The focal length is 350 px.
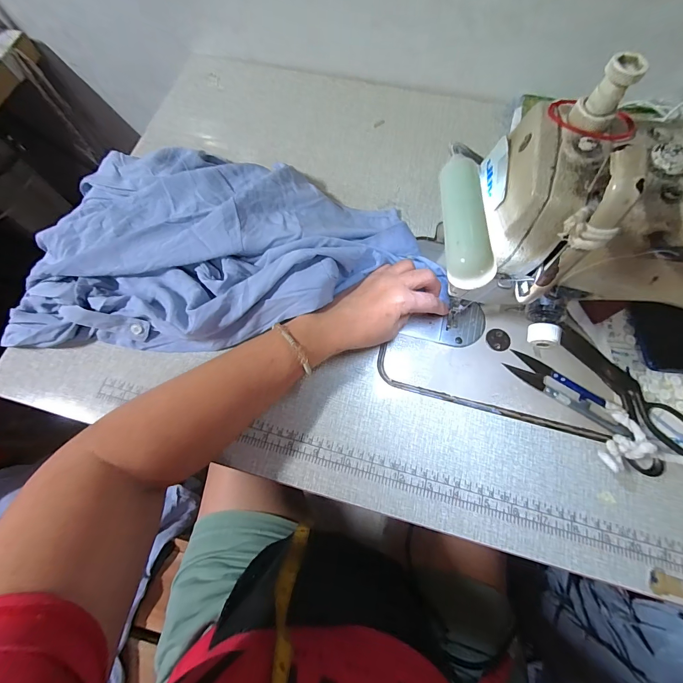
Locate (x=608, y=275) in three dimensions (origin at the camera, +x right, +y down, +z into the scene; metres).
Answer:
(0.147, -0.037, 0.193)

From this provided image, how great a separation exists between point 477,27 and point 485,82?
0.07 m

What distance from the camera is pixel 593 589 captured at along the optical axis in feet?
1.67

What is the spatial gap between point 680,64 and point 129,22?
0.73m

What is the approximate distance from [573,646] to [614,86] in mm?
595

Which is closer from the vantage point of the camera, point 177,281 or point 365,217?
point 177,281

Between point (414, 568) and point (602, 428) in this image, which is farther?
point (414, 568)

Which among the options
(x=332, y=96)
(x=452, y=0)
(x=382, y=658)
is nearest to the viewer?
(x=382, y=658)

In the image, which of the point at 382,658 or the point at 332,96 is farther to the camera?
the point at 332,96

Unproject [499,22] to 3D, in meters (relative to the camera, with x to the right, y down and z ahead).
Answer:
(0.186, -0.377, 0.393)

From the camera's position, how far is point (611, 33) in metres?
0.38

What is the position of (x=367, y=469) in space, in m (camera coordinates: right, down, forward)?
(0.023, 0.117, 0.327)

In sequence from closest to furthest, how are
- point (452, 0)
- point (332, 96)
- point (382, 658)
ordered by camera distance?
1. point (382, 658)
2. point (452, 0)
3. point (332, 96)

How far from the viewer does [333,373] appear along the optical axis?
0.36m

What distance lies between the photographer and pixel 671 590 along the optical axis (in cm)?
30.1

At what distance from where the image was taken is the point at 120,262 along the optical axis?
1.189 feet

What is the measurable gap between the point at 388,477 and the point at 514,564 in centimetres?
37.1

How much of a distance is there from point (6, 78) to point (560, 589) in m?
1.16

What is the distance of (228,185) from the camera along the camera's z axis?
389mm

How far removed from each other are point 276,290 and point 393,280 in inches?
4.46

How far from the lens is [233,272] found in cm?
35.3

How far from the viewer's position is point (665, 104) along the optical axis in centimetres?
42.2

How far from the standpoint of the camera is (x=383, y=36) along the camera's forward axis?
43.5cm
